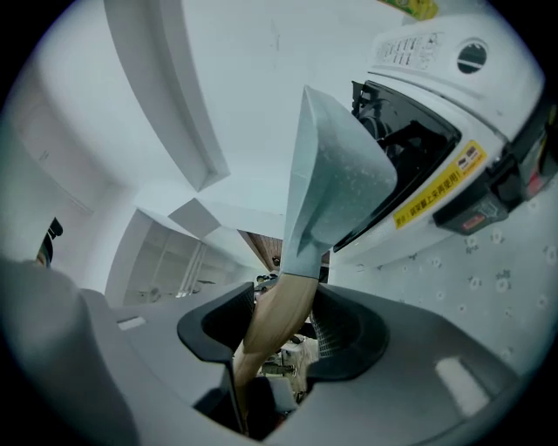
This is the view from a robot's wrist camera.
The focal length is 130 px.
Input: How much farther off is the point at [209, 256] than the point at [308, 222]?
Output: Approximately 327.1cm.
Input: What's the camera's distance to the point at [251, 167]?
Output: Approximately 63.2cm.
Input: Depth reading at the point at [373, 303]?
Output: Approximately 6.2cm.
Input: Estimate the camera's range to the point at [209, 310].
Output: Approximately 5.9cm.
